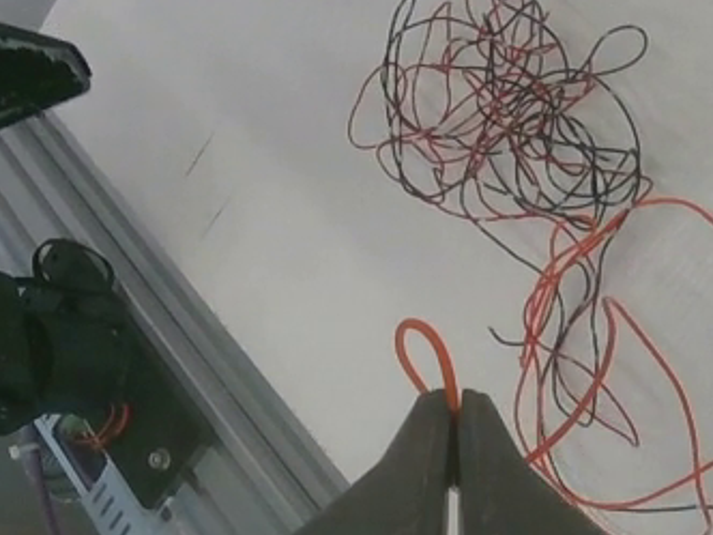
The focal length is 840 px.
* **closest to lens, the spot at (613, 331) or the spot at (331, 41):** The spot at (613, 331)
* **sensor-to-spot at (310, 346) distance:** 48.3 centimeters
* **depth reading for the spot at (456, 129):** 44.6 centimeters
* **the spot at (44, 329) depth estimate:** 49.9 centimeters
